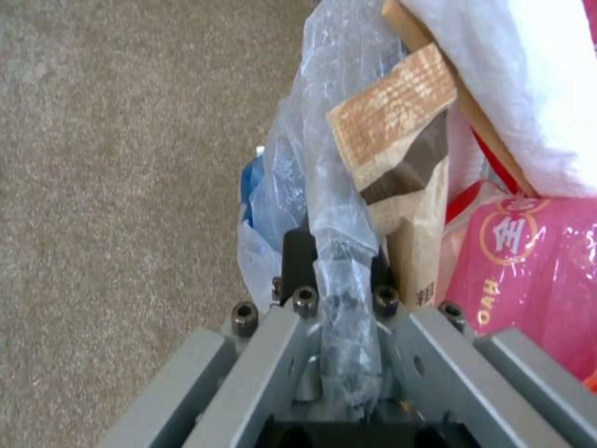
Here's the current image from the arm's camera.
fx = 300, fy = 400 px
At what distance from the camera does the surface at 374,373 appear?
The camera is 94 mm from the surface at 374,373.

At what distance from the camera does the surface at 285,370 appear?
The camera is 82 mm from the surface at 285,370.

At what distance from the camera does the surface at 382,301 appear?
The camera is 101 mm from the surface at 382,301.

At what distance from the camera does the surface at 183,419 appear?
The camera is 68 mm from the surface at 183,419.

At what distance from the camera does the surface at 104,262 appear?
The camera is 304 mm from the surface at 104,262.

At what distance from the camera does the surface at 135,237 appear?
The camera is 316 mm from the surface at 135,237.

